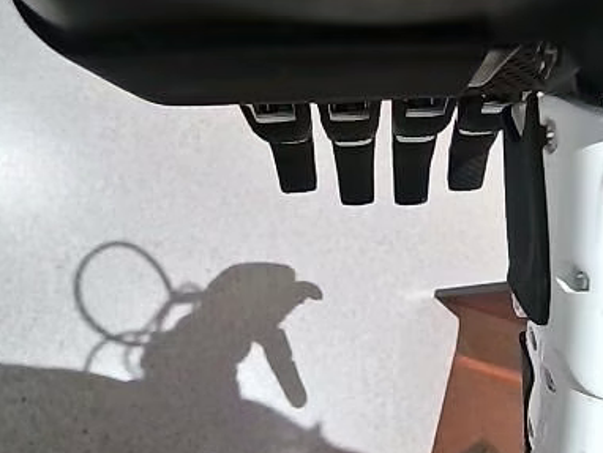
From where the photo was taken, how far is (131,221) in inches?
20.34

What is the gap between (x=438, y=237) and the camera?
22.54 inches

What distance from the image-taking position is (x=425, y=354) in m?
0.530

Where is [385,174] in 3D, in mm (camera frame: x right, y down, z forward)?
(98, -61, 587)

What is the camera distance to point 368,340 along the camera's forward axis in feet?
1.711

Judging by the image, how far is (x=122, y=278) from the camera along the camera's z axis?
0.498m

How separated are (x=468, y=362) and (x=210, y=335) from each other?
0.893ft

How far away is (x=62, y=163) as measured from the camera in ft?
1.708

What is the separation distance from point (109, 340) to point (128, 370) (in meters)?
0.031

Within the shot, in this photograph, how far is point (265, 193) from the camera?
0.549 m

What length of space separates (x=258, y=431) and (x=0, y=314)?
0.779 ft

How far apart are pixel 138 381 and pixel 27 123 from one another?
263 mm

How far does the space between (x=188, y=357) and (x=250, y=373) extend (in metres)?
0.057

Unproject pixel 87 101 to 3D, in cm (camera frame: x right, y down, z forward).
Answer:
(-20.7, -12.3, 54.7)

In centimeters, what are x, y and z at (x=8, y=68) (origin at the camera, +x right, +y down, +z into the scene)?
(-27.7, -15.1, 54.3)

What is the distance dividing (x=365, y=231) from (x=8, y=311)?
1.083ft

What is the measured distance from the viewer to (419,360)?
527mm

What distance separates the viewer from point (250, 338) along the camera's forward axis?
50.2cm
